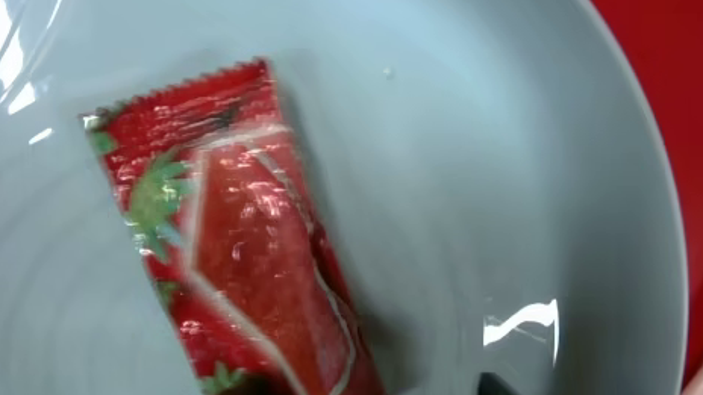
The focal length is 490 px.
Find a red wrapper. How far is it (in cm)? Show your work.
Pixel: (194, 141)
Opposite edges: (179, 331), (339, 273)
Size in pixels = √((339 - 179)² + (331 - 273)²) = 170 px
Actual size ≈ 3.1 cm
Distance = focal length · actual size / size in pixels = 490 · 3.1 / 170 = 8.9 cm
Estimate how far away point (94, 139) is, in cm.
8.7
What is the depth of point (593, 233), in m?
0.109
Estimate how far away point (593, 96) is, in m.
0.102
